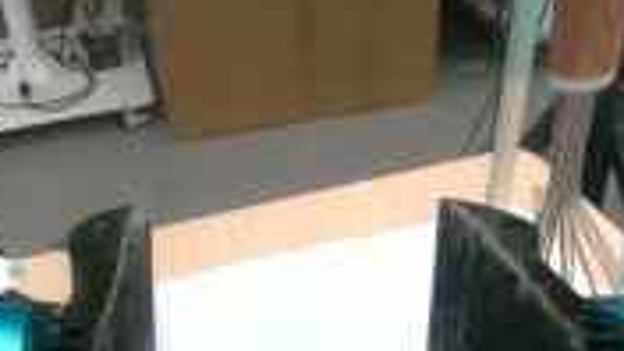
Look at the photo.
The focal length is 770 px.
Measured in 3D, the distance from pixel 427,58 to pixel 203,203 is 0.8 metres.
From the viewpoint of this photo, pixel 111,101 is 2.1 metres away.
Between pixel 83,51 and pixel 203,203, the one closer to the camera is pixel 203,203.
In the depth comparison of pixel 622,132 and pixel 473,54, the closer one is pixel 622,132.
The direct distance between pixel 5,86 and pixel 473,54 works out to 1.4 metres.
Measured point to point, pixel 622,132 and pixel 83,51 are 1.5 metres apart.
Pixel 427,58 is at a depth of 2.2 metres.
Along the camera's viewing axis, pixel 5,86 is 2.2 metres out.
